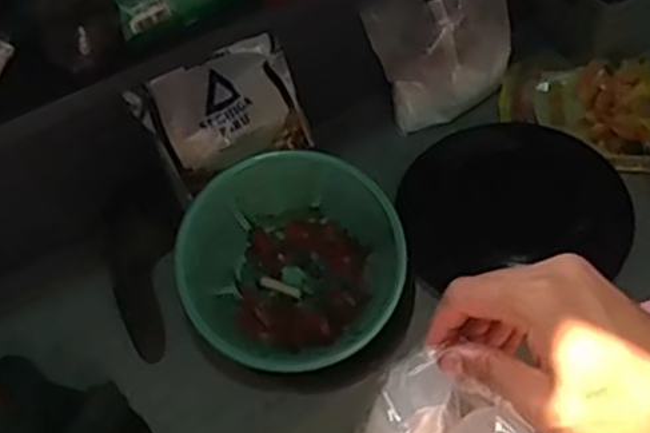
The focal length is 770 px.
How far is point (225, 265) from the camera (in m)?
0.637
